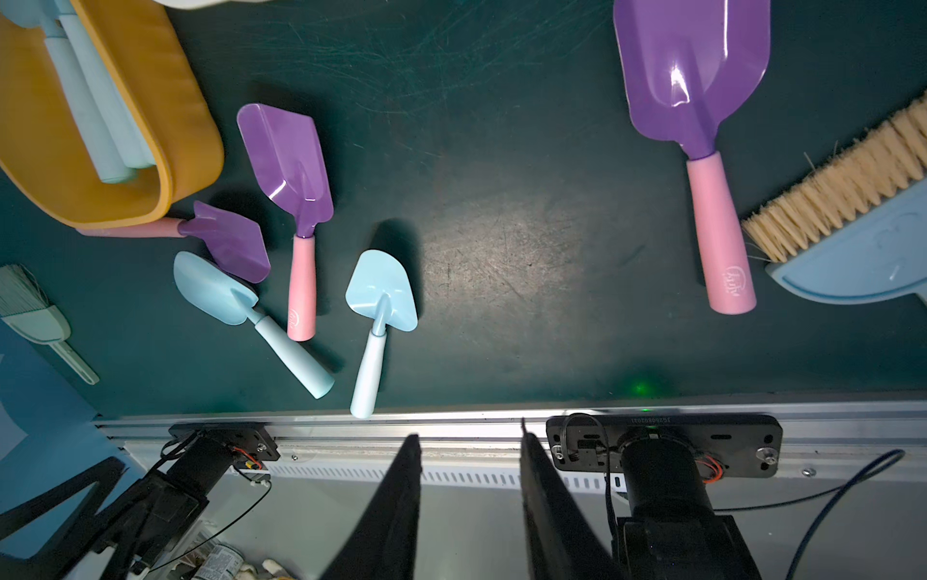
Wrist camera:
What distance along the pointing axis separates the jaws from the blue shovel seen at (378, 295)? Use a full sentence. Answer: The approach depth from the fingertips to the blue shovel seen at (378, 295) is about 20 cm.
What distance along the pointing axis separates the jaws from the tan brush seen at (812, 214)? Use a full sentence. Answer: The approach depth from the fingertips to the tan brush seen at (812, 214) is about 14 cm.
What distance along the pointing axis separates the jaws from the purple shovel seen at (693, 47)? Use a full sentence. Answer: The approach depth from the fingertips to the purple shovel seen at (693, 47) is about 15 cm.
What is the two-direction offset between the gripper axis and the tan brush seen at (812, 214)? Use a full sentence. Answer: The sideways and vertical offset from the gripper's axis to the tan brush seen at (812, 214) is 22 cm to the right and 3 cm up.
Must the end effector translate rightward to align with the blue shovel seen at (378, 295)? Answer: Nope.
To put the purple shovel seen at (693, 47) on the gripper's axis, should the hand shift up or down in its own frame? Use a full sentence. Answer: In the gripper's frame, the vertical direction toward the purple shovel seen at (693, 47) is up.
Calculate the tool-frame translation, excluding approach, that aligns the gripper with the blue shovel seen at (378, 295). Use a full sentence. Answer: To line the gripper up with the blue shovel seen at (378, 295) in its own frame, it should move 8 cm to the left and 6 cm down.
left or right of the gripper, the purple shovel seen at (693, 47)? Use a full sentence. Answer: Relative to the end effector, the purple shovel seen at (693, 47) falls on the right.
